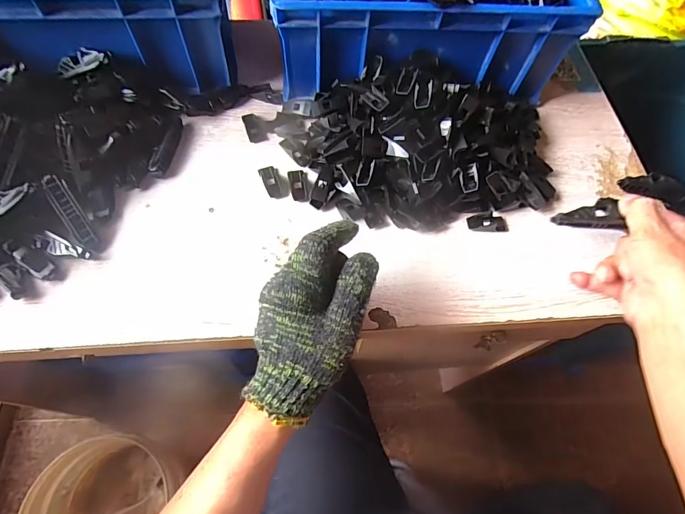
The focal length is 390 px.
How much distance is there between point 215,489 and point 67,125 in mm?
342

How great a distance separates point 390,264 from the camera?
398mm

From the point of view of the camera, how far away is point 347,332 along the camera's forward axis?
0.287 m

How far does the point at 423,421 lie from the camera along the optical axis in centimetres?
106.0

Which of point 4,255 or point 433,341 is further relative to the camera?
point 433,341

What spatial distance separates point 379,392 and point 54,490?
2.446 feet

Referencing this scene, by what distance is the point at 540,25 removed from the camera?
0.419 meters

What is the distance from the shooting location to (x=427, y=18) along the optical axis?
402 millimetres

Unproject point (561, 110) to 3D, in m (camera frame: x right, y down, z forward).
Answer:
(0.290, -0.195, 0.519)

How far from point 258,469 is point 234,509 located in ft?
0.096

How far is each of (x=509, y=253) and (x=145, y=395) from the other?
36.38 inches

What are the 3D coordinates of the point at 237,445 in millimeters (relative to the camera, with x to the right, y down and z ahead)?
(-78, 140, 292)

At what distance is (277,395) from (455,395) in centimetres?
90.6

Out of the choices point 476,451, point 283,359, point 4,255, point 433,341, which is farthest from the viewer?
point 476,451

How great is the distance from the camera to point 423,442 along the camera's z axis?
3.426 ft

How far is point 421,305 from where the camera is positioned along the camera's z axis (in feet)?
1.246

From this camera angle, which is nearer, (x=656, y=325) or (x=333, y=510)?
(x=656, y=325)

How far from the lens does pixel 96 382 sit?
90.1 cm

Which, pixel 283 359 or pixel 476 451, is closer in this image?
pixel 283 359

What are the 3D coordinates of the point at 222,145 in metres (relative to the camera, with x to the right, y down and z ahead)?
(-0.138, -0.129, 0.452)

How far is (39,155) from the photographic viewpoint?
0.371 metres

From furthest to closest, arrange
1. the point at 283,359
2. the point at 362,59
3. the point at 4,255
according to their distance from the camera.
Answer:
1. the point at 362,59
2. the point at 4,255
3. the point at 283,359

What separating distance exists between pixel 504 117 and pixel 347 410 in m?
0.417
